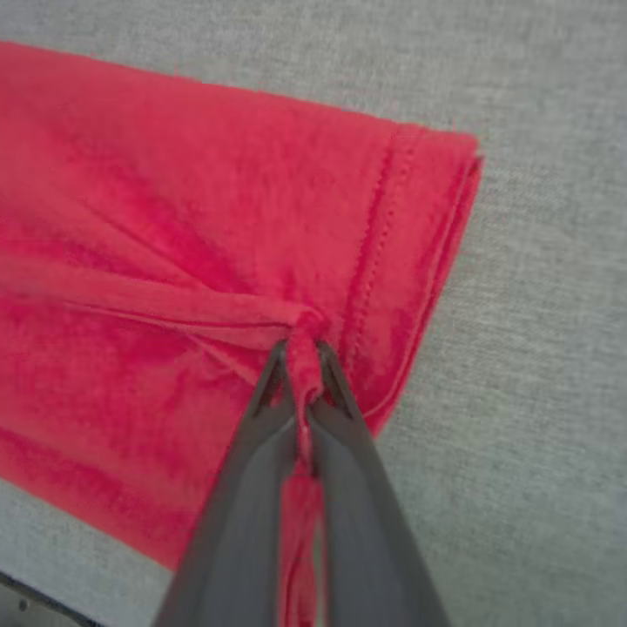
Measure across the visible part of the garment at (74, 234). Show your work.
Actual size ≈ 14.0 cm
Edge pixels: (24, 488), (108, 64)
Apparent size = √((108 − 24)² + (488 − 64)²) = 432 px
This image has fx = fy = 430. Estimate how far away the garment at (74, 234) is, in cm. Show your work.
Distance = focal length × actual size ÷ apparent size = 430 × 14.0 ÷ 432 = 13.9 cm
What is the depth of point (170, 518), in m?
0.126
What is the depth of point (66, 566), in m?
0.141
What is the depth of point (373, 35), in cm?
12.3
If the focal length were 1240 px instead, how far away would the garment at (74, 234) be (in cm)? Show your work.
Distance = focal length × actual size ÷ apparent size = 1240 × 14.0 ÷ 432 = 40.2 cm
